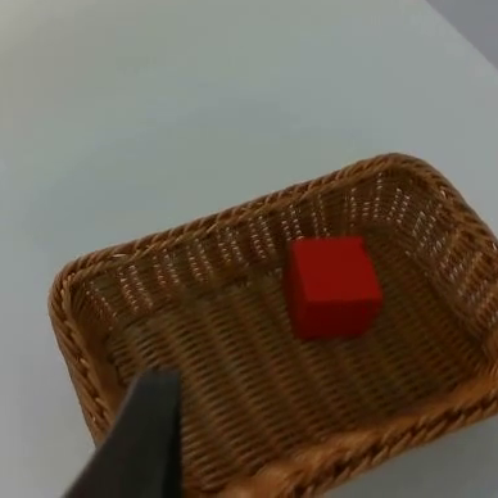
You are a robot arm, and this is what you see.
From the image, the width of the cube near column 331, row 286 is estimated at 6.2 cm.
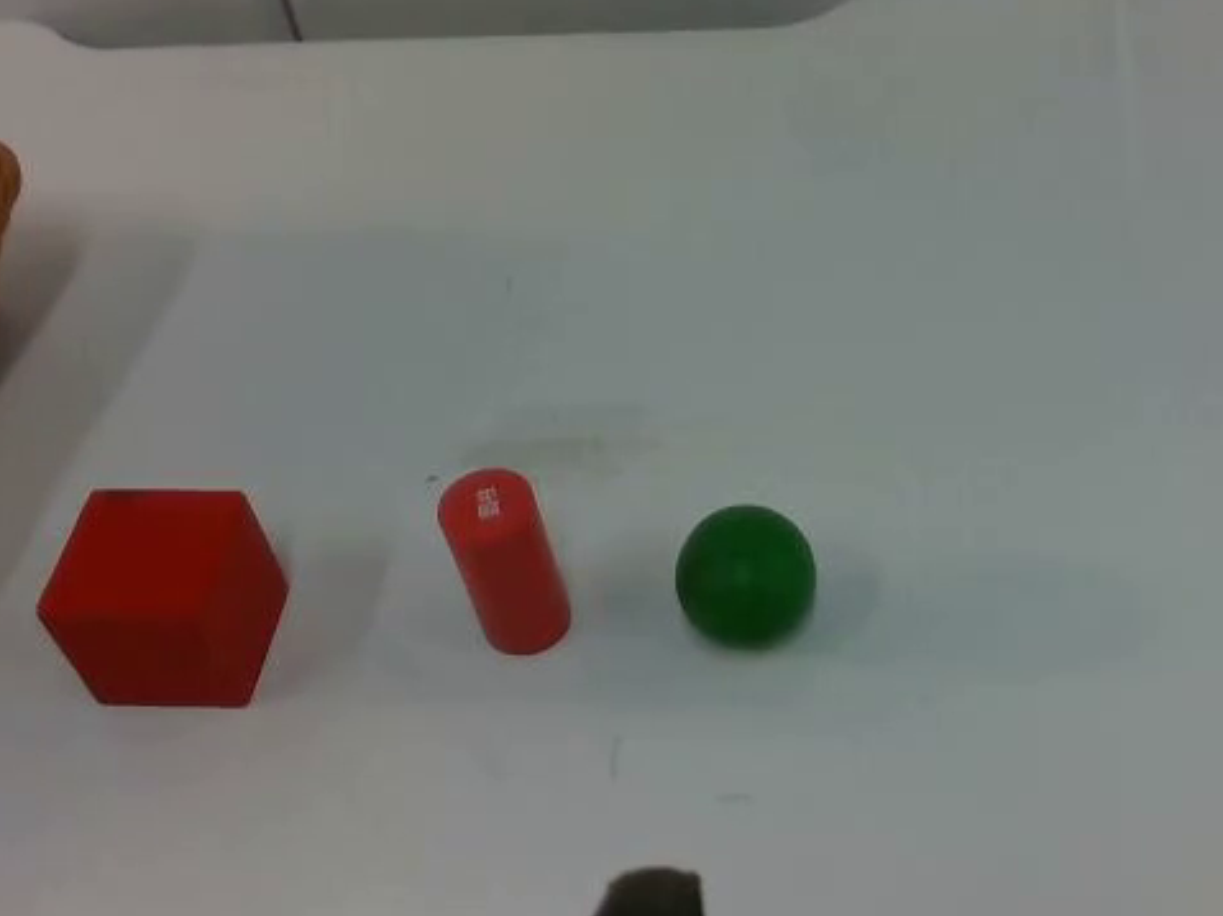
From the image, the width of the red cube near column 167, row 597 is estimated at 7.3 cm.
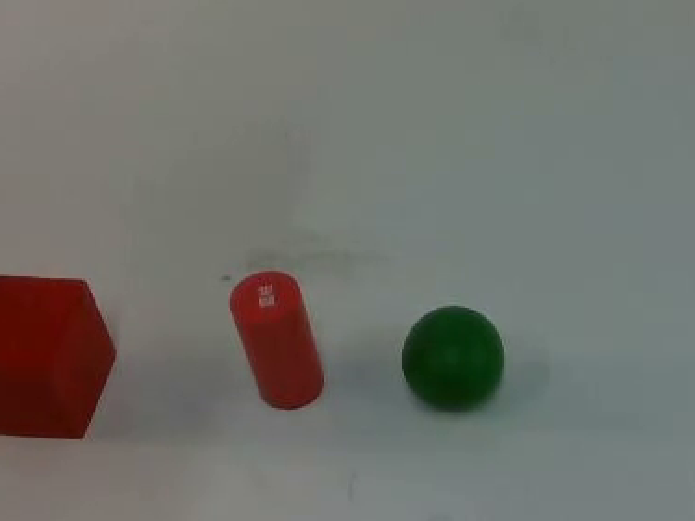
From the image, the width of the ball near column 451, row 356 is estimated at 4.3 cm.
